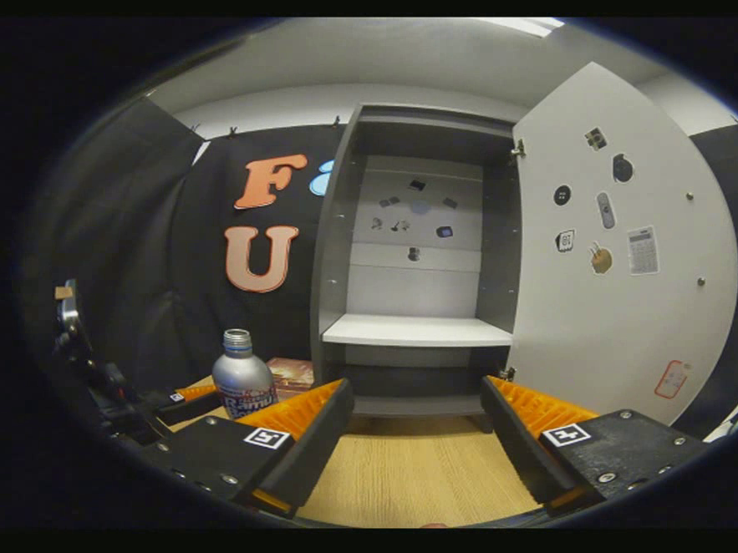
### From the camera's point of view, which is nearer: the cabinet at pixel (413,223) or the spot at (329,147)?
The cabinet at pixel (413,223) is the nearer one.

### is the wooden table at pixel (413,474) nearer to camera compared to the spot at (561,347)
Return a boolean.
false

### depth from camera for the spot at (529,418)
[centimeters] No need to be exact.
8cm, roughly.

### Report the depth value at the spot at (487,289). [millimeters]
That's 679mm.

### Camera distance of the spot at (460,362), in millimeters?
843mm or so.

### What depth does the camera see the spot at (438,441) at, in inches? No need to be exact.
Somewhere near 20in.

